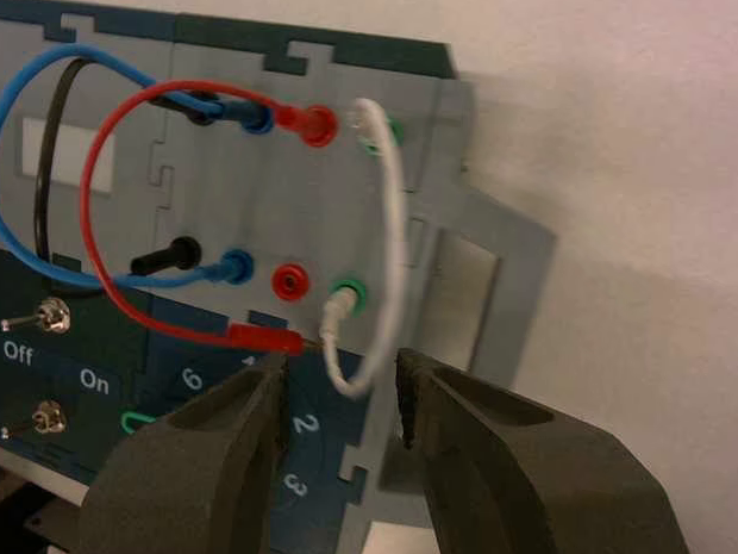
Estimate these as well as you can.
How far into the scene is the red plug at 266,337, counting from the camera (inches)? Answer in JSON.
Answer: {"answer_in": 6.6}
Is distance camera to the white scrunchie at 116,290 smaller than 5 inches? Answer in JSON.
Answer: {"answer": null}
